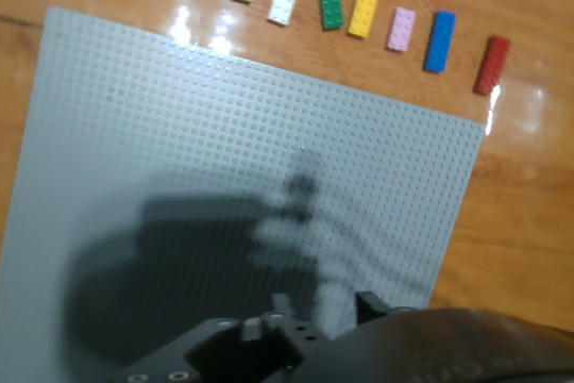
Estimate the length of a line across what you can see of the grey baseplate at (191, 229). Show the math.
Physical size ≈ 38.0 cm
Edge pixels: (13, 194), (435, 279)
Size in the image = sqrt((435 - 13)^2 + (279 - 194)^2) = 430 px
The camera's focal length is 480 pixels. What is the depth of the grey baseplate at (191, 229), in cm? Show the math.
Distance from the camera = focal length * physical size / size in the image = 480 * 38.0 / 430 = 42.4 cm
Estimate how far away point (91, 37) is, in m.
0.384
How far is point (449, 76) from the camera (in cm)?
42.4
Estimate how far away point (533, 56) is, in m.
0.430
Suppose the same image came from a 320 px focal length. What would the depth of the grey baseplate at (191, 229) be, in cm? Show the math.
Distance from the camera = focal length * physical size / size in the image = 320 * 38.0 / 430 = 28.3 cm
